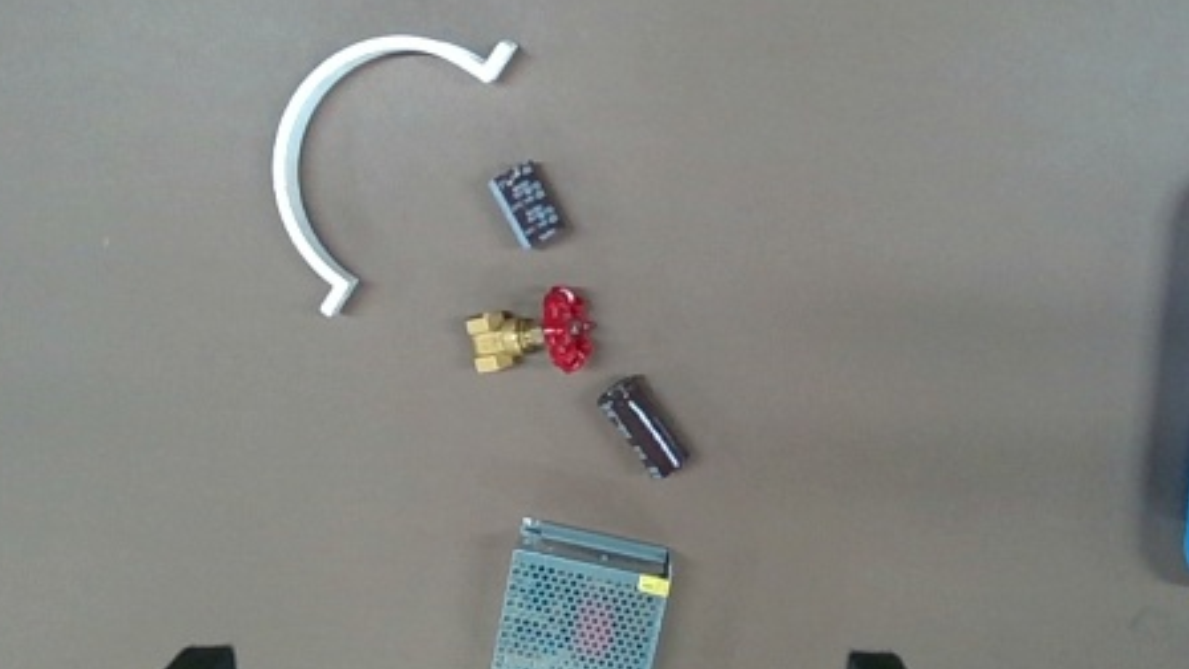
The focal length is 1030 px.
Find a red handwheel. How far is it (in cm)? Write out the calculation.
Position in the image: (571, 322)
Edges: (567, 288), (567, 372)
Size in pixels = 372 - 288 = 84 px
Real size ≈ 5.0 cm
Depth = focal length * real size / size in pixels = 1030 * 5.0 / 84 = 61.3 cm
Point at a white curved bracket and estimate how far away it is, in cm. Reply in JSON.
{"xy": [399, 43], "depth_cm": 61.1}
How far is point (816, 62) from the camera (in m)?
0.616
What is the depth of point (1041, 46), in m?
0.609
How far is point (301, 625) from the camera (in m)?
0.689
